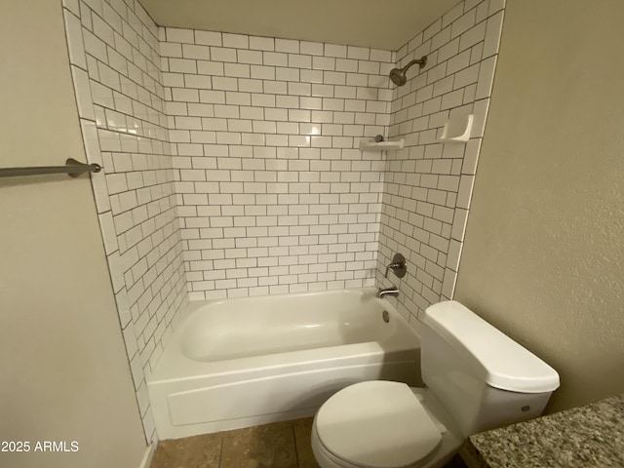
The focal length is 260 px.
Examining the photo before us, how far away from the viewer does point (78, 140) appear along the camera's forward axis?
0.81 meters

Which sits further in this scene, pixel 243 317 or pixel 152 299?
pixel 243 317

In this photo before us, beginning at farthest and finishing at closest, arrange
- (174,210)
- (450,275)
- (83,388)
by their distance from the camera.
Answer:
(174,210) > (450,275) > (83,388)

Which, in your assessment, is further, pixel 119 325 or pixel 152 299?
pixel 152 299

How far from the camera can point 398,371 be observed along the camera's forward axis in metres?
1.48

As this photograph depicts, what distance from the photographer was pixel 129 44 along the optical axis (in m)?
1.14

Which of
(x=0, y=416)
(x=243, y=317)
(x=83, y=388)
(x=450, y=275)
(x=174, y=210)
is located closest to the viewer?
(x=0, y=416)

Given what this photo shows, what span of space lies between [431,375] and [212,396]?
3.44ft

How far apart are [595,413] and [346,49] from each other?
6.42 ft

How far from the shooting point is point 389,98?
5.94 feet

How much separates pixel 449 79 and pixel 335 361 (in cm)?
152

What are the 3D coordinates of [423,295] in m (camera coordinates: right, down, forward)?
(0.64, 0.35, 1.50)

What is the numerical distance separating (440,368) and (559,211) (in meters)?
0.68

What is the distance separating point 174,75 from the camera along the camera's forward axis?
1.53m

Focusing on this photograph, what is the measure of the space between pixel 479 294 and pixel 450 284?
0.16 m

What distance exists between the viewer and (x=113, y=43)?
101cm

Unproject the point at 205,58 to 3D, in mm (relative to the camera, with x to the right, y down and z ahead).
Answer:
(-627, -1034, 1538)

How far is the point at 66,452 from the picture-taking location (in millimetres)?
749

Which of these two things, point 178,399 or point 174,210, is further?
point 174,210

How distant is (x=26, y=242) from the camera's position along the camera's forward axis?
2.10ft

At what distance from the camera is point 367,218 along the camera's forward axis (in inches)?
78.5

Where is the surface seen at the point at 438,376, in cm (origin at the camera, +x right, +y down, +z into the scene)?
(50, 56, 103)

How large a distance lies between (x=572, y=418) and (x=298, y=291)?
5.46 ft
